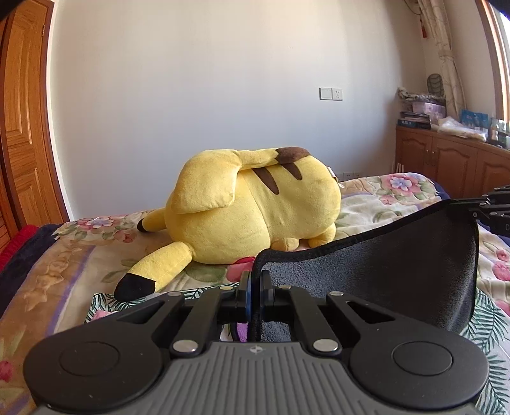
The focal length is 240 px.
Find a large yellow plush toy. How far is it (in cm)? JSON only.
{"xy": [232, 205], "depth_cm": 44.5}
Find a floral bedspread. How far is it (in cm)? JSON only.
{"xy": [92, 252], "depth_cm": 48.6}
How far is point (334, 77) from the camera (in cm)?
131.9
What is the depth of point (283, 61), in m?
1.235
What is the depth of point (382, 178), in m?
0.836
